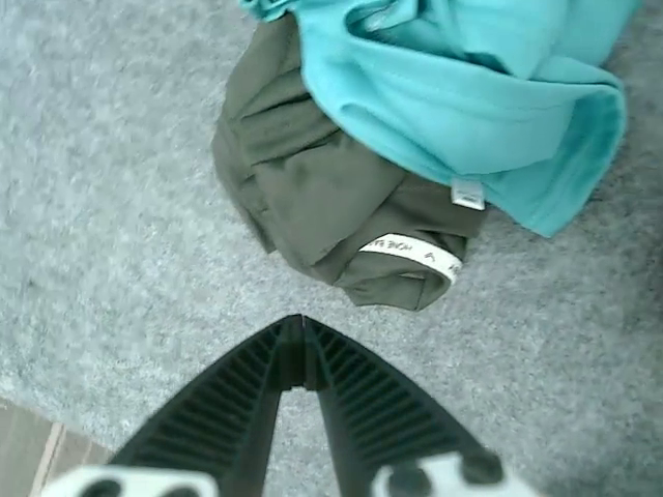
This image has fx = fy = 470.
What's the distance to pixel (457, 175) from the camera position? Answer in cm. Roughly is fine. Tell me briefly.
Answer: Pixel (457, 175) sits about 20 cm away.
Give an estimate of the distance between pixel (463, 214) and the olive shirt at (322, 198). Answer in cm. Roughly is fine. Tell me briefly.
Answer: It comes to 7 cm.
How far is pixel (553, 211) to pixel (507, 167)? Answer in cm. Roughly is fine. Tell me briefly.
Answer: Best guess: 4 cm.
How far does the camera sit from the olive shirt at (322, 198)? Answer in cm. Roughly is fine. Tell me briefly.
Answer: Around 20 cm.
